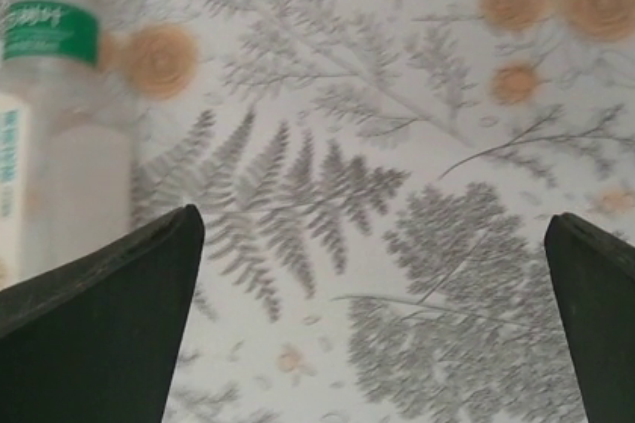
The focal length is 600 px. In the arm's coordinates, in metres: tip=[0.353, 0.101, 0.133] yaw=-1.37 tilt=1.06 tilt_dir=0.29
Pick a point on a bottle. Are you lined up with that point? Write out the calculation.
Bottle: pixel (38, 200)
Where the gripper would land if it went straight down: (418, 237)
Error right in the picture: about -0.145 m
Error up in the picture: about 0.013 m
Picture right, in the arm's axes = (cos(yaw), sin(yaw)) = (cos(-1.37), sin(-1.37)) = (0.199, -0.980)
Picture up, in the arm's axes = (-sin(yaw), cos(yaw)) = (0.980, 0.199)
Move = error right * picture right + error up * picture up = -0.145 * (0.199, -0.980) + 0.013 * (0.980, 0.199) = (-0.016, 0.145) m
New position = tip + move = (0.353, 0.101) + (-0.016, 0.145) = (0.337, 0.246) m
Distance to move = sqrt((-0.016)^2 + 0.145^2) = 0.146 m
Lined up (within 0.02 m)? 0.146 >= 0.02, so no
